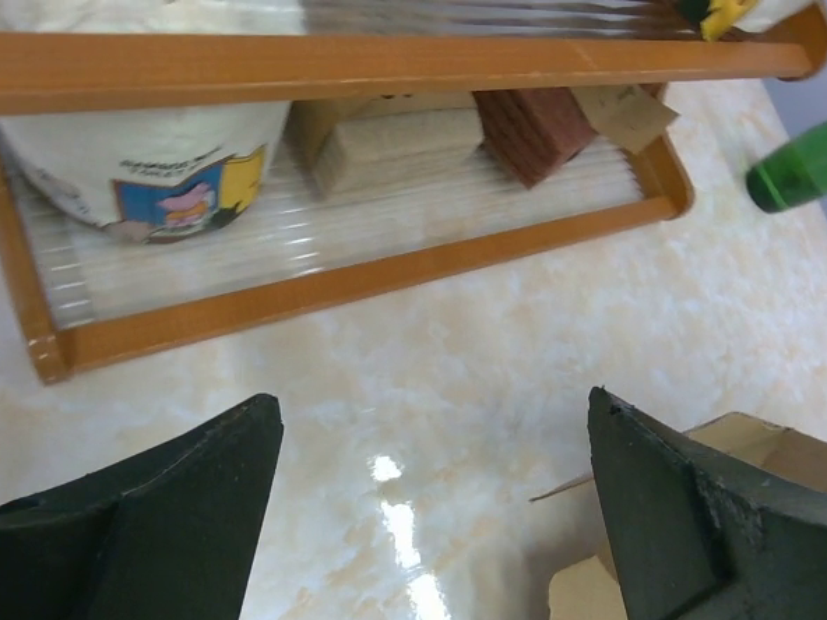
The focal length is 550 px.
[request] how much do we shift the wrist sideways to center the fingers on the cardboard at (738, 433)
(Unit: mm) A rough figure will do. Reply in plain English.
[reply] Estimate: 148 millimeters to the right.
[request] fingertips to the cardboard at (738, 433), forward component along the tool axis only in mm? A rough figure will do. Reply in plain English.
[reply] 52 millimeters ahead.
